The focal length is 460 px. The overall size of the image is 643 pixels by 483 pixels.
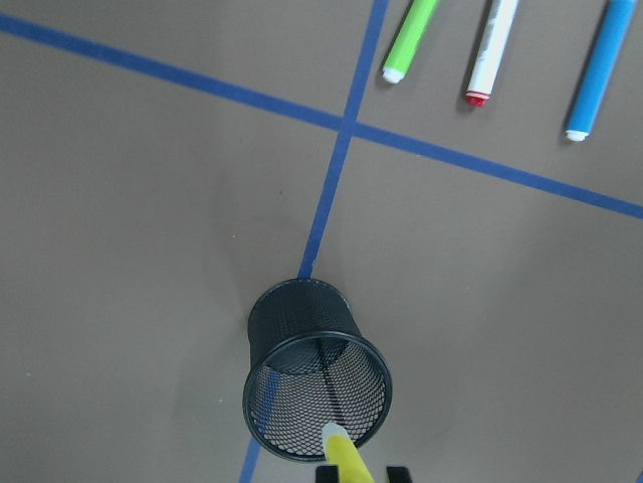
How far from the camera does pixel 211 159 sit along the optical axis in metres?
0.32

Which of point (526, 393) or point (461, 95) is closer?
point (461, 95)

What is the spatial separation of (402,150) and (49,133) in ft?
0.79

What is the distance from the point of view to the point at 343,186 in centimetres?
34.1

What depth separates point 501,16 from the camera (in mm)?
313

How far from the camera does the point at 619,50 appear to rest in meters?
0.34

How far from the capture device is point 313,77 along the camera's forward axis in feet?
1.04

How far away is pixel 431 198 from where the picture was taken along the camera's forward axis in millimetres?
354

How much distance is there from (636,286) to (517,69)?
0.727ft

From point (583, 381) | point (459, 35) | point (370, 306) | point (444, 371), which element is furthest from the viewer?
point (583, 381)

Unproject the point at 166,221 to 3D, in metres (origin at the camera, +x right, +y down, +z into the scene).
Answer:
(-0.110, -0.013, 0.328)

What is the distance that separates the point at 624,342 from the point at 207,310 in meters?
0.37

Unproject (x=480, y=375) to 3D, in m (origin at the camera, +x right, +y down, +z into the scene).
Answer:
(0.139, 0.119, 0.404)

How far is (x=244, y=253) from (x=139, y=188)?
85mm

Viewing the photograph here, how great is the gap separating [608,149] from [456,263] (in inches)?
5.87

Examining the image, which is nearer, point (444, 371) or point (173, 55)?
point (173, 55)

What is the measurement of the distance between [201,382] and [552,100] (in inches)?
13.60

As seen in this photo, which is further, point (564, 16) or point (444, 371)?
point (444, 371)

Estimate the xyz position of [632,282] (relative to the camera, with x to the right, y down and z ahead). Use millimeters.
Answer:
(271, 37, 403)

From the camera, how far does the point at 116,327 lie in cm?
34.3

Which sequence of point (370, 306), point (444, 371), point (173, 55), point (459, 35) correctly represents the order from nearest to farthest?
point (173, 55)
point (459, 35)
point (370, 306)
point (444, 371)

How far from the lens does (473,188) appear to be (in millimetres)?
357

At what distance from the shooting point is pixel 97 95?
300mm
